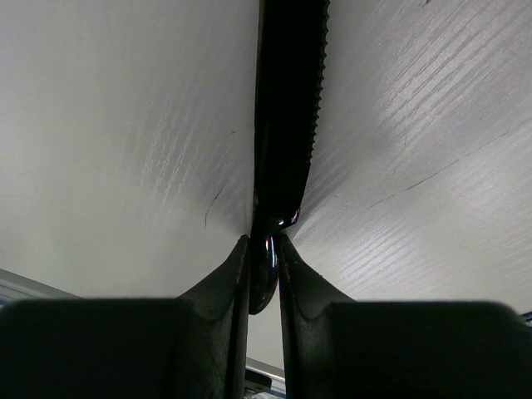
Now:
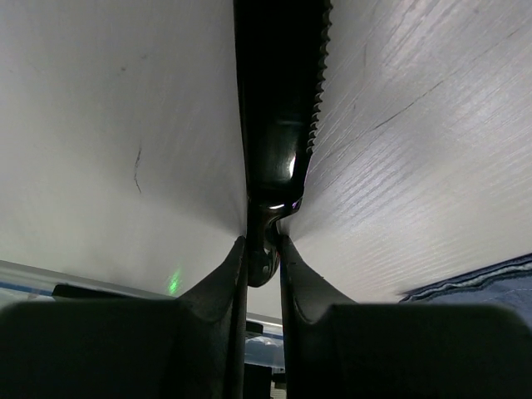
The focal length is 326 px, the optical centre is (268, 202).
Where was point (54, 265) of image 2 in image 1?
[90, 293]
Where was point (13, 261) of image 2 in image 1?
[54, 285]
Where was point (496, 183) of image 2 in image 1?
[500, 240]
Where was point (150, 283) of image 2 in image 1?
hidden
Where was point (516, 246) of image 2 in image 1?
[522, 302]
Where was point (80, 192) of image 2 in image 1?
[152, 223]
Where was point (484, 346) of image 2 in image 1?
on the gripper
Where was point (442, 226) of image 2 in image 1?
[456, 277]
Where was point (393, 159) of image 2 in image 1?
[418, 214]
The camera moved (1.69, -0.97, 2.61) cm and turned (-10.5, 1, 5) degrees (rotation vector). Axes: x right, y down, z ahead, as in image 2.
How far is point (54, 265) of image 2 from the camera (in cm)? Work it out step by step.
Same point in image 1: (90, 293)
Lens distortion: small
With the camera's turn undone = (90, 293) rotated by (10.5, -1, -5) degrees = (95, 246)
Shift in x = 95 - 54 = 41 px
Pixels from centre = 95 - 268 = -173 px
Depth = (focal length · move right - pixels from centre · move ahead) / shift = (326 · 1.69 - (-173) · 2.61) / 41 = (550.94 - (-451.53)) / 41 = 1002.47 / 41 = 24.5 cm
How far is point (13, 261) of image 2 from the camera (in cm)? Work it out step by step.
Same point in image 1: (54, 285)
Lens distortion: small
With the camera's turn undone = (54, 285) rotated by (10.5, -1, -5) degrees = (59, 242)
Shift in x = 59 - 13 = 46 px
Pixels from centre = 59 - 268 = -209 px
Depth = (focal length · move right - pixels from centre · move ahead) / shift = (326 · 1.69 - (-209) · 2.61) / 46 = (550.94 - (-545.49)) / 46 = 1096.43 / 46 = 23.8 cm
